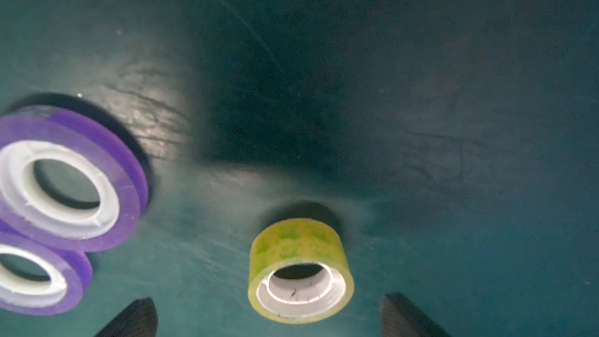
Operator: How far must the jaws travel forward to reach the level of the purple roll located at column 81, row 270?
Robot: 2.1 centimetres
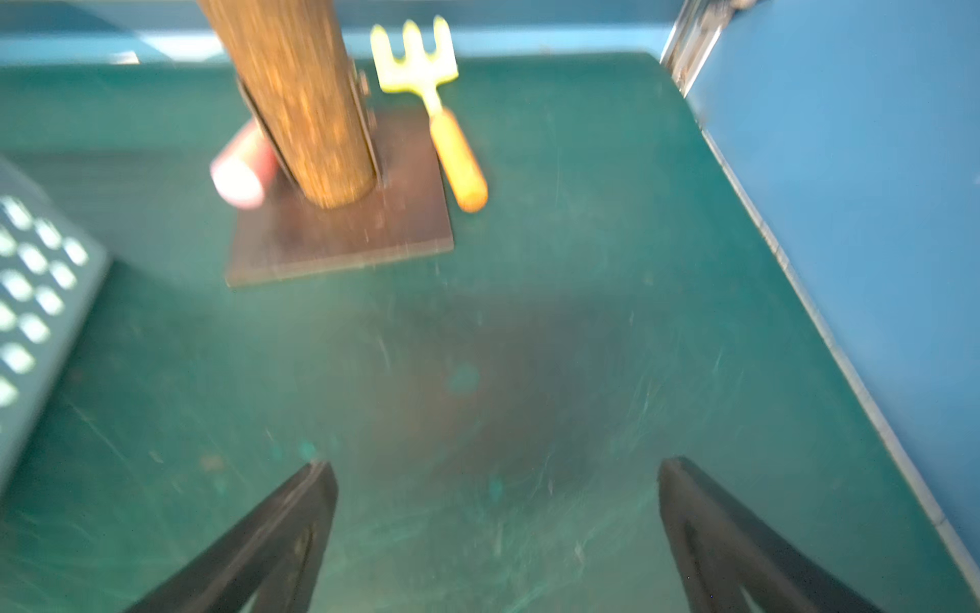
Operator: How far must the jaws travel forward to reach the level of the brown base plate located at column 339, row 234?
Robot: 16.9 centimetres
